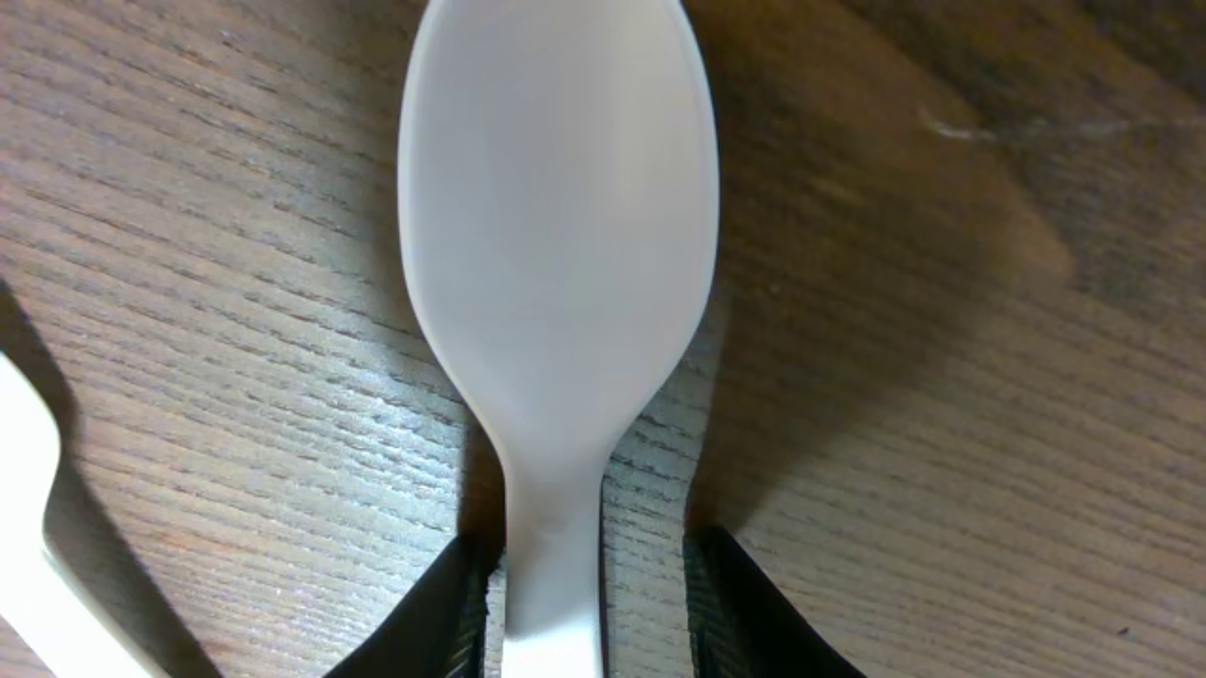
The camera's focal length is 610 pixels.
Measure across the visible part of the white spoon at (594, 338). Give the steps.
Actual size: about 3.0 cm
Edge pixels: (428, 338), (688, 338)
Size in the image = 688 - 428 = 260 px
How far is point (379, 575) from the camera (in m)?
0.10
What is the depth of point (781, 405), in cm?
8.4
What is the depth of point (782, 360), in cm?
8.0
